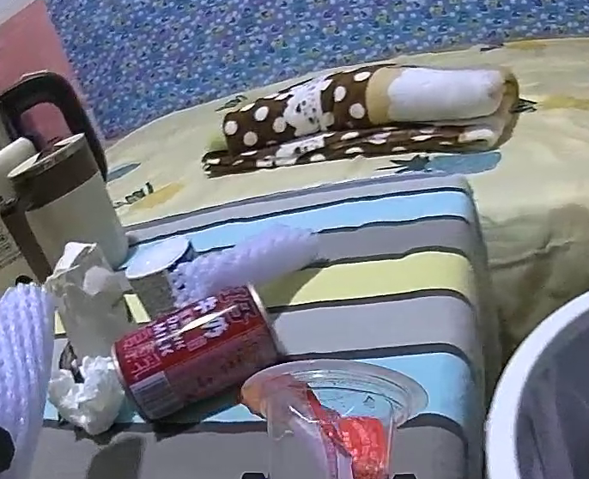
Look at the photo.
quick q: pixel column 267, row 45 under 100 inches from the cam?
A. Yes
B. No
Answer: A
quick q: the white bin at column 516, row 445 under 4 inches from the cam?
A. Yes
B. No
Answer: B
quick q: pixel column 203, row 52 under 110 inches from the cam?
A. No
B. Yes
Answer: B
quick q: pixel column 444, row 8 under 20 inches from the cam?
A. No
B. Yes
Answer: A
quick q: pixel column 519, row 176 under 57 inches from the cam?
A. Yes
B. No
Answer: A
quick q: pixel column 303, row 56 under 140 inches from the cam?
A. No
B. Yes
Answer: B
